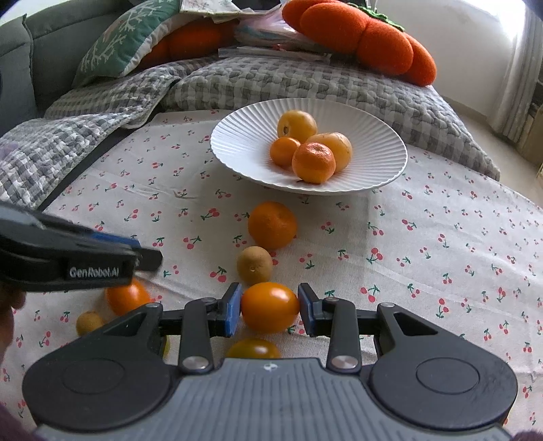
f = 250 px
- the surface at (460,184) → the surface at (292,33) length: 49.8 cm
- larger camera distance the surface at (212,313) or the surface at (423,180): the surface at (423,180)
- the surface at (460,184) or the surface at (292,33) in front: the surface at (460,184)
